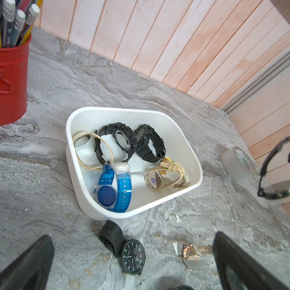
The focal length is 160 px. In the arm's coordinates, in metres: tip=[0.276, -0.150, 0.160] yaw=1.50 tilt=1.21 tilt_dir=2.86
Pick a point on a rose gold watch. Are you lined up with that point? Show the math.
Rose gold watch: at (194, 253)
Going straight down, the gripper lands at: (74, 266)
Error right in the image ~ 0.199 m
Error up in the image ~ 0.024 m
Image right, in the arm's axes = (cos(yaw), sin(yaw)) = (cos(1.50), sin(1.50)) = (0.071, 0.997)
Image up, in the arm's axes = (-sin(yaw), cos(yaw)) = (-0.997, 0.071)
Move = error right * image right + error up * image up = 0.199 * (0.071, 0.997) + 0.024 * (-0.997, 0.071) = (-0.010, 0.200) m
Target = tip + move = (0.276, -0.150) + (-0.010, 0.200) = (0.266, 0.050) m
Length of the move = sqrt((-0.010)**2 + 0.200**2) = 0.200 m
Lined up (within 0.02 m)? 0.200 >= 0.02, so no
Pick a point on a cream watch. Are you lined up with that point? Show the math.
Cream watch: at (90, 150)
Going straight down, the gripper lands at: (74, 266)
Error right in the image ~ -0.008 m (measured in the arm's xy plane; from this camera angle, the point appears right of the landing spot)
Error up in the image ~ 0.158 m
Image right, in the arm's axes = (cos(yaw), sin(yaw)) = (cos(1.50), sin(1.50)) = (0.071, 0.997)
Image up, in the arm's axes = (-sin(yaw), cos(yaw)) = (-0.997, 0.071)
Move = error right * image right + error up * image up = -0.008 * (0.071, 0.997) + 0.158 * (-0.997, 0.071) = (-0.158, 0.003) m
Target = tip + move = (0.276, -0.150) + (-0.158, 0.003) = (0.118, -0.147) m
Length of the move = sqrt((-0.158)**2 + 0.003**2) = 0.158 m
Lined up (within 0.02 m)? 0.158 >= 0.02, so no
